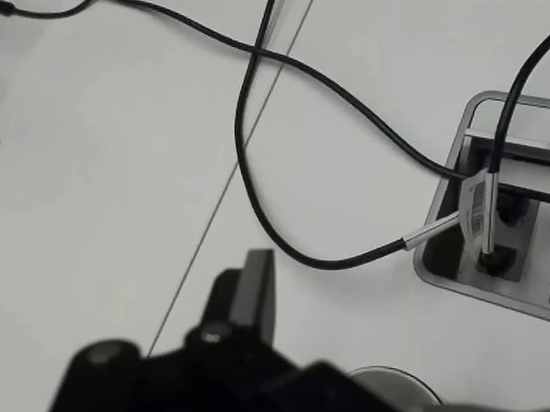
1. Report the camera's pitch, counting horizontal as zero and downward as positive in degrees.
58 deg
